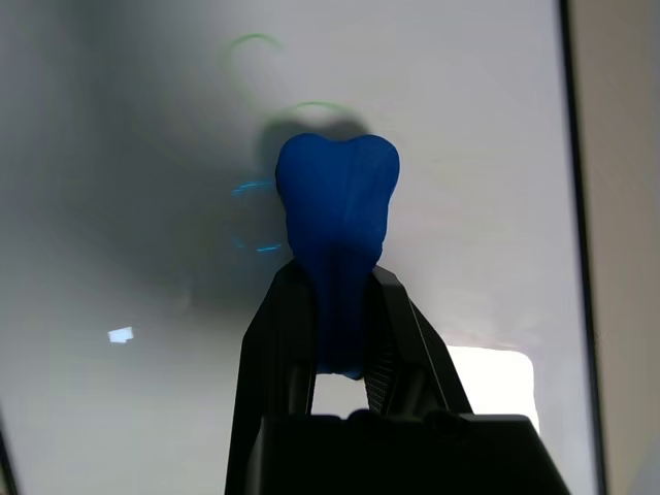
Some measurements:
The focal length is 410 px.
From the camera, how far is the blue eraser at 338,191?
4.8 inches
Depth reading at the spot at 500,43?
6.0 inches
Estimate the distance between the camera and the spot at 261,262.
6.2 inches
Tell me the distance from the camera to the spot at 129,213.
5.8 inches
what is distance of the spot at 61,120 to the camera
5.4 inches
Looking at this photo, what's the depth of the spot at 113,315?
6.0 inches
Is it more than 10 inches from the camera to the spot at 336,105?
no
